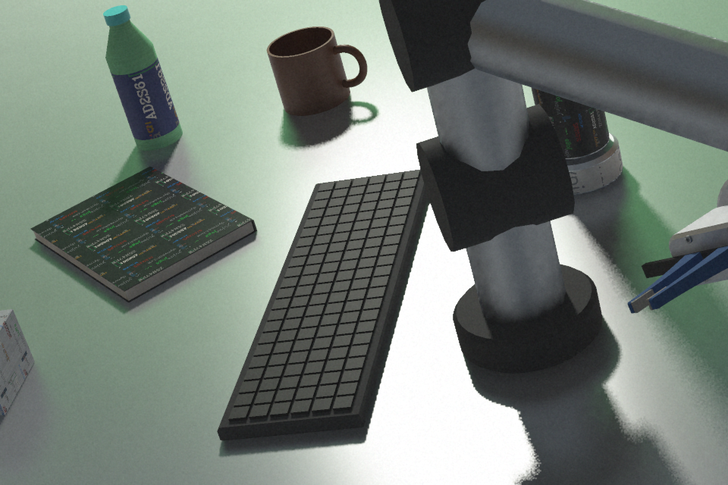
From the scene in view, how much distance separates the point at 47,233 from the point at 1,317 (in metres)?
0.268

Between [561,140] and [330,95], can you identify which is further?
[330,95]

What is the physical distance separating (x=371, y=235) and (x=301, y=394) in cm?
26.4

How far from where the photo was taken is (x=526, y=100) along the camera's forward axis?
1.835 meters

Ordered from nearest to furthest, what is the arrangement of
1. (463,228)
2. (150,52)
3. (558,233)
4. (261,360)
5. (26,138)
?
(463,228) < (261,360) < (558,233) < (150,52) < (26,138)

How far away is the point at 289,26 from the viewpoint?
2224 millimetres

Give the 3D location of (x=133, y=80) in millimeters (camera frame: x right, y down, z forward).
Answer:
(-275, -193, 1928)

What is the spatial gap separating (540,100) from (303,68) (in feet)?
1.374

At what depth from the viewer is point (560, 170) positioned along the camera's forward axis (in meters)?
1.307

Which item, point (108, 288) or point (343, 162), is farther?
point (343, 162)

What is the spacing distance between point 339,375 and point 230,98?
0.726 meters

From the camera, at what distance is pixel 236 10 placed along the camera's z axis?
2332 mm

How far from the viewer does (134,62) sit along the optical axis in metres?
1.918

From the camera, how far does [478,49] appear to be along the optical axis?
4.006 ft

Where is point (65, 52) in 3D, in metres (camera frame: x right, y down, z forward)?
(-0.436, -0.277, 2.358)

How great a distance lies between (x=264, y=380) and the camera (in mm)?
1434

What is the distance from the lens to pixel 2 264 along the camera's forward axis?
180.5cm
